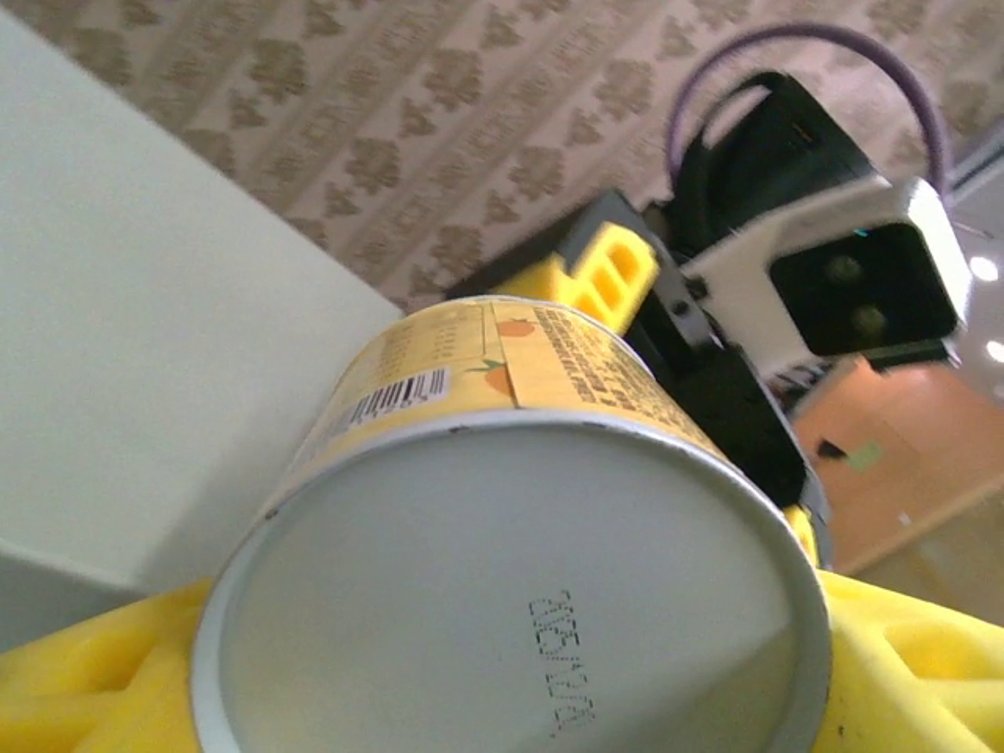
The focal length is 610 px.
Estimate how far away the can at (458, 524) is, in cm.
6.3
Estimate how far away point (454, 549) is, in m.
0.061
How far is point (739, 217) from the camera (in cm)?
24.7
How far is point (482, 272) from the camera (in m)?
0.167
